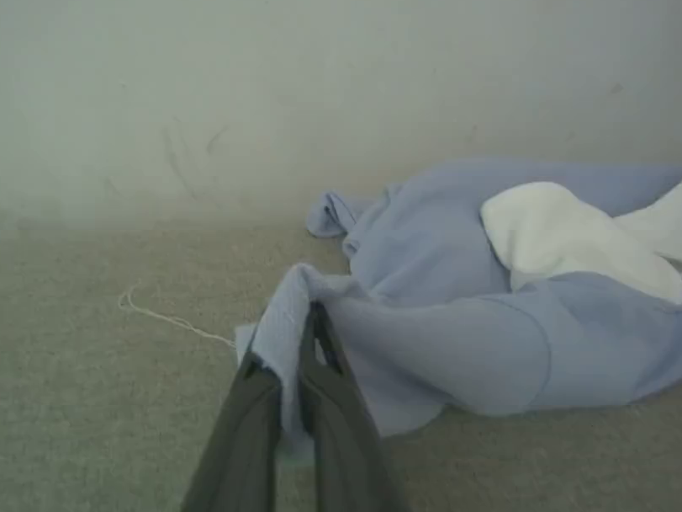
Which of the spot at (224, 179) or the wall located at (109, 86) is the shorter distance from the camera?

The wall located at (109, 86)

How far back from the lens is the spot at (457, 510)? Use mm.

~161 millimetres

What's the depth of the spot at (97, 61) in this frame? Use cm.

~27.0 centimetres

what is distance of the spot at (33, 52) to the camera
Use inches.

~10.1 inches

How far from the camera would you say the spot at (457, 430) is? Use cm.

~18.6 centimetres

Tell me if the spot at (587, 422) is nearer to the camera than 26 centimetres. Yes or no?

Yes

